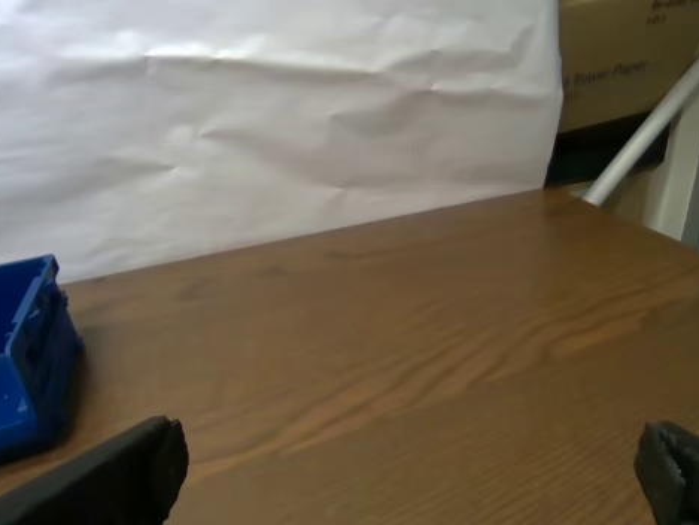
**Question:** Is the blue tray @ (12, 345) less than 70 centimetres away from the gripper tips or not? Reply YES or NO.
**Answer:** YES.

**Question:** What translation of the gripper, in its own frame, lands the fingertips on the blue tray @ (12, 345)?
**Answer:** Left 25.2 centimetres / down 10.6 centimetres / forward 16.3 centimetres.

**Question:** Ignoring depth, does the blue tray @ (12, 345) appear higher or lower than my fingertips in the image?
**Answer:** Higher.

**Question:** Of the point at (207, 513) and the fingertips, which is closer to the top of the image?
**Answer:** The fingertips.

